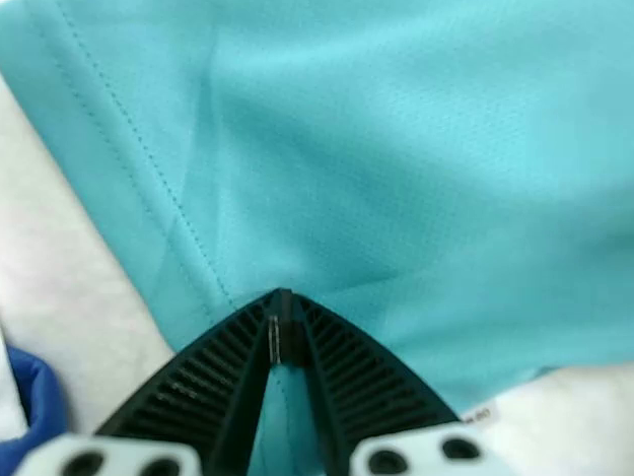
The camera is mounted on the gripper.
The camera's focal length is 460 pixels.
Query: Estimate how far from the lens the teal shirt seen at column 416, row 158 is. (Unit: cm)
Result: 10.9 centimeters
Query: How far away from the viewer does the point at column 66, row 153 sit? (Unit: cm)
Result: 12.2 centimeters
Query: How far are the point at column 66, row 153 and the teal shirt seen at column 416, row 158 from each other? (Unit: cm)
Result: 9.1 centimeters
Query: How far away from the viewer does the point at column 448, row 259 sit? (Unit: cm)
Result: 11.3 centimeters
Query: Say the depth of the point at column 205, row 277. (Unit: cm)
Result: 11.9 centimeters
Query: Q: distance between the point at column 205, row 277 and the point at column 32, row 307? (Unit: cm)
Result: 5.3 centimeters
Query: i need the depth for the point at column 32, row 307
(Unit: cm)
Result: 13.0 centimeters
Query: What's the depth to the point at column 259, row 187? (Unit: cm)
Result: 11.7 centimeters
